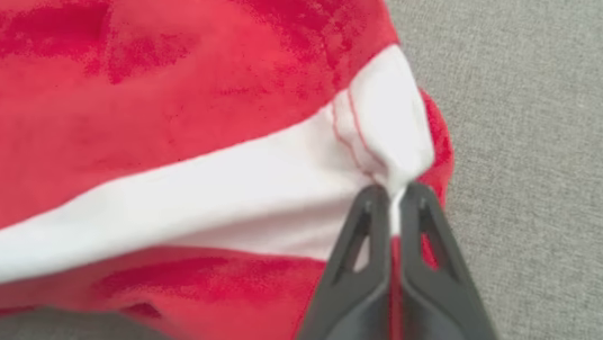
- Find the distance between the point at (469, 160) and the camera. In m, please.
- Estimated at 0.195 m.
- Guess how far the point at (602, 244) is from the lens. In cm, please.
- It's about 17.4 cm away.
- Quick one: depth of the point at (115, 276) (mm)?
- 129 mm or so.
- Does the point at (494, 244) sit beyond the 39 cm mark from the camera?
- no
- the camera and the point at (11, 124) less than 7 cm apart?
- no
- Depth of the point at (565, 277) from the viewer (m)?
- 0.167 m or so.
